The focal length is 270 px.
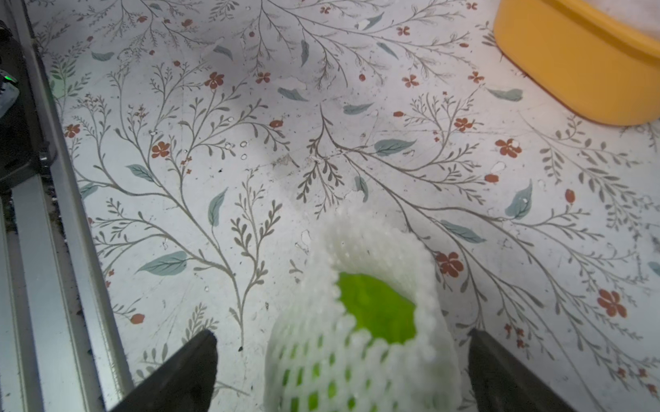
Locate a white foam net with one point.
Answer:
(361,359)

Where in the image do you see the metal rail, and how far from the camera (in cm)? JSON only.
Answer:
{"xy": [42, 229], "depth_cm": 21.3}

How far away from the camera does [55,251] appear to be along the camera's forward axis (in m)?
0.20

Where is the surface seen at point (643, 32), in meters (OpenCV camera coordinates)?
(0.171, -0.088, 0.135)

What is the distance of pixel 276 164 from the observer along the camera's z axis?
0.21m

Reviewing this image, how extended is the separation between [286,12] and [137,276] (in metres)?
0.27

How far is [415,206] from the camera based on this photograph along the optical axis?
18.4cm

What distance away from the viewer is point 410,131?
208 mm

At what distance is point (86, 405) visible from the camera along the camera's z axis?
0.16 meters

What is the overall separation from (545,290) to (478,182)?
2.83 inches

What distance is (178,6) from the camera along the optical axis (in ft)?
1.01

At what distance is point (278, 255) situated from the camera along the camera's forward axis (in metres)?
0.18

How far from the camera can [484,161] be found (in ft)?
0.63

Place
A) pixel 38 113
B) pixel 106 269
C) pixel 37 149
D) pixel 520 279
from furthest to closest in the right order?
pixel 38 113, pixel 37 149, pixel 106 269, pixel 520 279

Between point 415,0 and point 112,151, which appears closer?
point 112,151

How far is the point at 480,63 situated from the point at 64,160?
36.5 cm

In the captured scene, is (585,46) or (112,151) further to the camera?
(112,151)

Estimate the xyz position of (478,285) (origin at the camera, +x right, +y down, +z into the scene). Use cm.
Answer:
(9.0, 4.5, 16.0)

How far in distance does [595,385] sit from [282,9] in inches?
14.68
